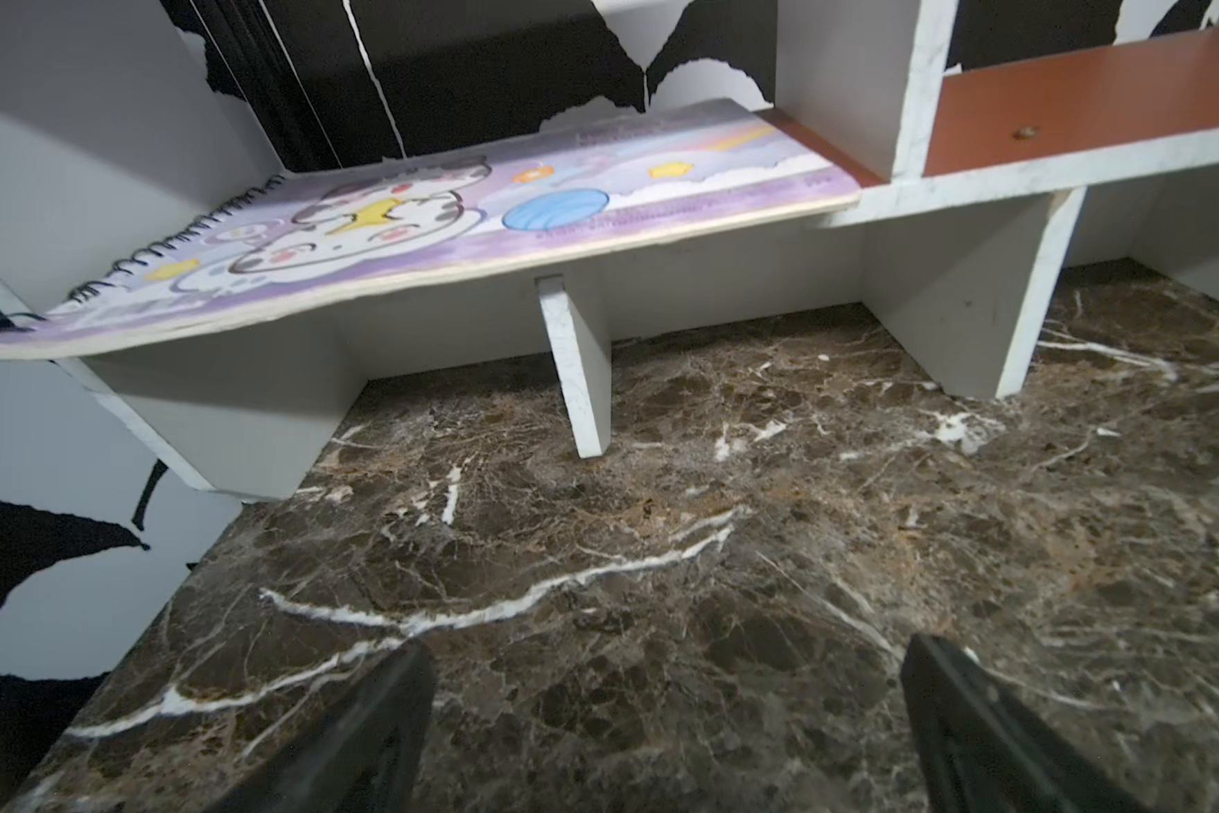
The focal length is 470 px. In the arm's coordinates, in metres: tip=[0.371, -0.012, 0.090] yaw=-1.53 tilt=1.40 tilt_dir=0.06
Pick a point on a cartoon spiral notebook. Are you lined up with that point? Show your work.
Cartoon spiral notebook: pixel (621, 183)
Where the gripper would land if lowered straight down: (689, 800)
Error right in the picture ≈ -0.004 m
Error up in the picture ≈ 0.146 m
Picture right, in the arm's axes = (cos(yaw), sin(yaw)) = (cos(-1.53), sin(-1.53)) = (0.041, -0.999)
Picture up, in the arm's axes = (-sin(yaw), cos(yaw)) = (0.999, 0.041)
Move = error right × picture right + error up × picture up = -0.004 × (0.041, -0.999) + 0.146 × (0.999, 0.041) = (0.146, 0.010) m
Target = tip + move = (0.371, -0.012) + (0.146, 0.010) = (0.517, -0.002) m
Length of the move = √(0.146² + 0.010²) = 0.146 m
Lined up (within 0.02 m)? 0.146 ≥ 0.02, so no
